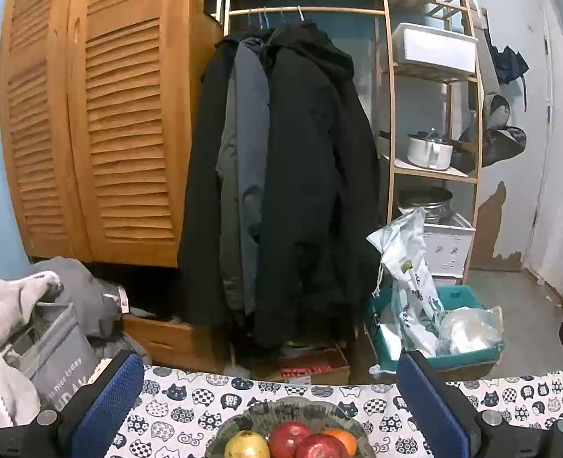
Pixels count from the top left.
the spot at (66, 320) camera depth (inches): 19.0
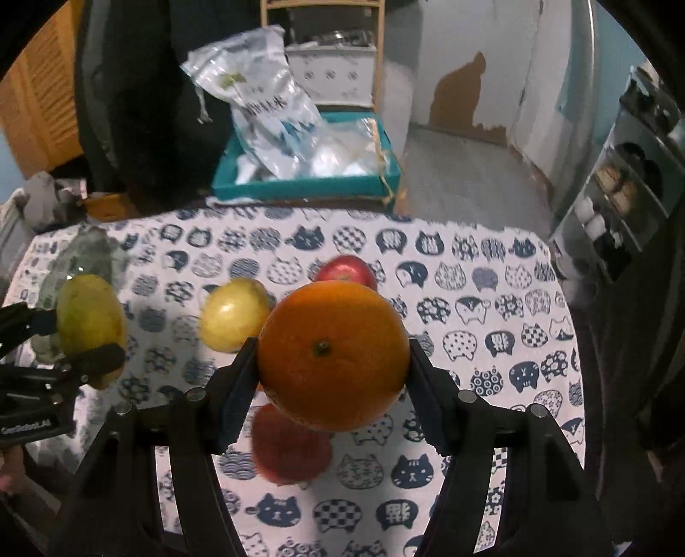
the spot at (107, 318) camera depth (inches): 4.9
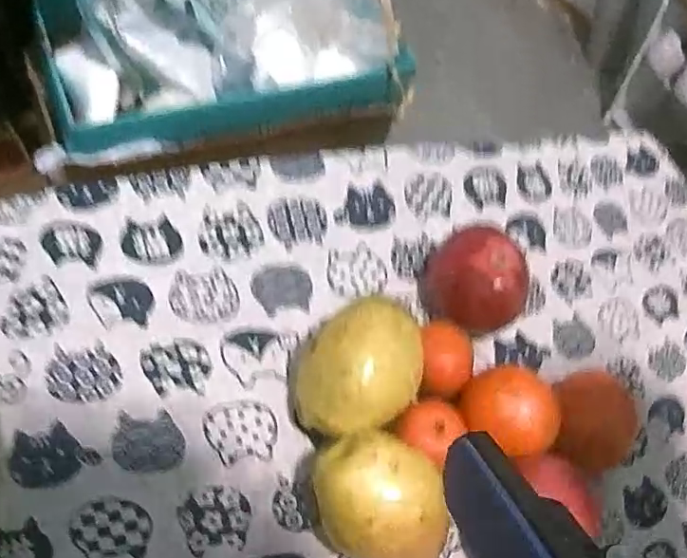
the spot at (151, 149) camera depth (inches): 18.3
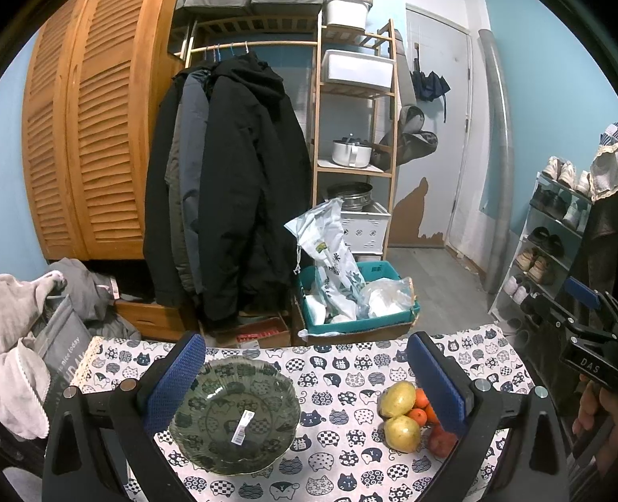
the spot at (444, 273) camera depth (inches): 61.5
